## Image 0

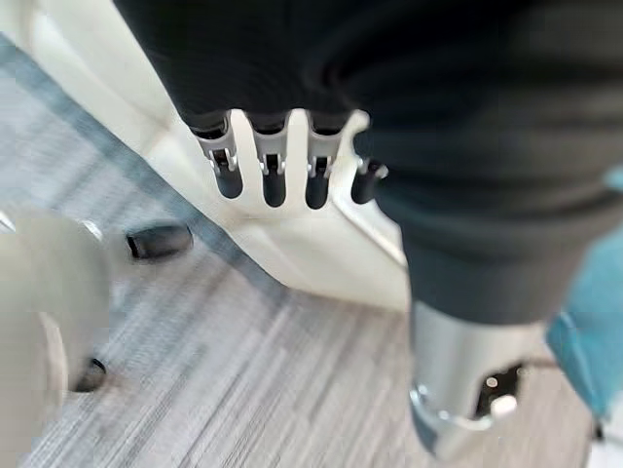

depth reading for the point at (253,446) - 28.8 inches
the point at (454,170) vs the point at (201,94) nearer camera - the point at (454,170)
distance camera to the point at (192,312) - 25.0 inches
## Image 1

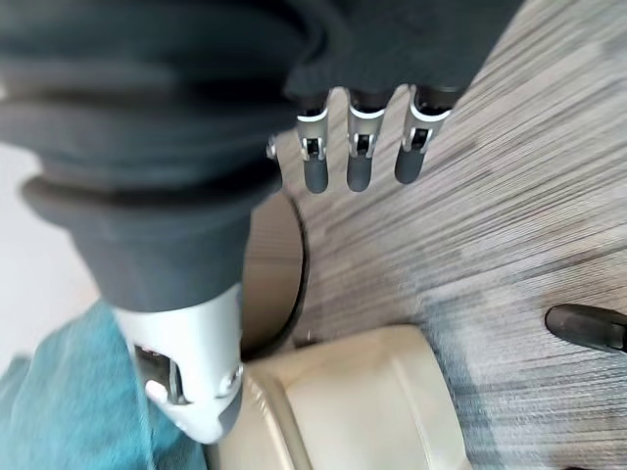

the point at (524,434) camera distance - 22.8 inches
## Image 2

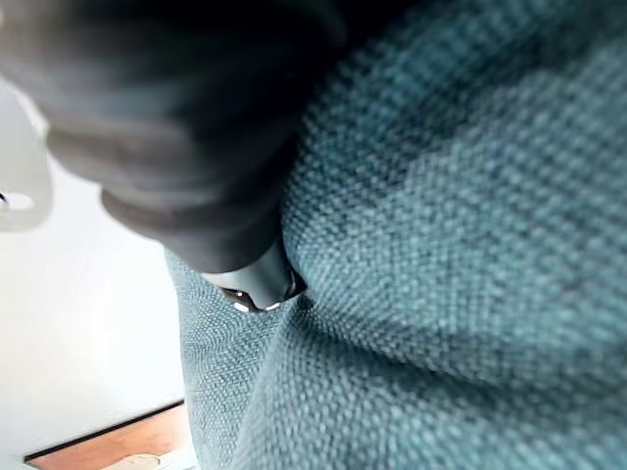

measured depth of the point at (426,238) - 2.3 inches
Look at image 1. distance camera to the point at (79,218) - 2.1 inches
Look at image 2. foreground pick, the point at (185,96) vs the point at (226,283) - the point at (185,96)
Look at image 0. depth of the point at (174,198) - 23.6 inches
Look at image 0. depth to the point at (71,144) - 20.4 inches
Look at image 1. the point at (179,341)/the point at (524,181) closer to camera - the point at (179,341)
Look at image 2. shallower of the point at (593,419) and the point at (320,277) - the point at (593,419)
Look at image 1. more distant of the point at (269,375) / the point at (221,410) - the point at (269,375)
